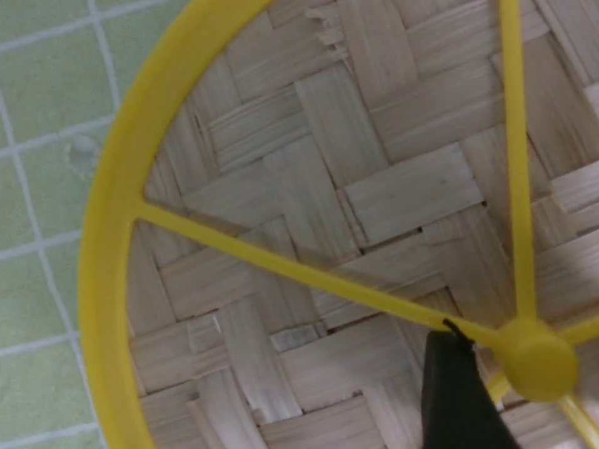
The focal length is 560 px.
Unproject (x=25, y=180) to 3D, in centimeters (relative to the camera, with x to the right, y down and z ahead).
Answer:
(-11.5, -1.8, 24.4)

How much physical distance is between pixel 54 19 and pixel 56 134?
0.157ft

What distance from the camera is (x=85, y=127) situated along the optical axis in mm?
244

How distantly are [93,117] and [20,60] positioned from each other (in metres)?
0.04

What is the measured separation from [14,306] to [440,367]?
202mm

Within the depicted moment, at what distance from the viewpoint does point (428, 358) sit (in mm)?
108

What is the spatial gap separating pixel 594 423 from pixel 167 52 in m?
0.13

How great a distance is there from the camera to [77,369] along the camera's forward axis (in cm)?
23.4

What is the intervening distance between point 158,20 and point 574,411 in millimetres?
201

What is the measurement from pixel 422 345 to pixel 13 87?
8.21 inches

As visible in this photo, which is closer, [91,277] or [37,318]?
[91,277]

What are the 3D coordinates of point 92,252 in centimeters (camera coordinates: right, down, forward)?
(-5.2, 0.7, 14.3)

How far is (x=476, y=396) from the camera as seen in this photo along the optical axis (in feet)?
0.29

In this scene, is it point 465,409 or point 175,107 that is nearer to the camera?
point 465,409

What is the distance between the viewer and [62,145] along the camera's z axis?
24.5cm

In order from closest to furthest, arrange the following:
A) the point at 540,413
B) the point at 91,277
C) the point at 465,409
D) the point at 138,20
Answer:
the point at 465,409 < the point at 540,413 < the point at 91,277 < the point at 138,20

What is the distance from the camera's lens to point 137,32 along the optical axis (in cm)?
23.3

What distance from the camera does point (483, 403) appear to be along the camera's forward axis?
8.9 cm

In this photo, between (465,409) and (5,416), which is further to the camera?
(5,416)

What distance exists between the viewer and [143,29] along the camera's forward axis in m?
0.23

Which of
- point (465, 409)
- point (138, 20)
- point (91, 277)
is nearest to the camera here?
point (465, 409)

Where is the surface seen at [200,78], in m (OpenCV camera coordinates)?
(-0.024, -0.035, 0.137)

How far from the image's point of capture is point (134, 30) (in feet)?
0.76
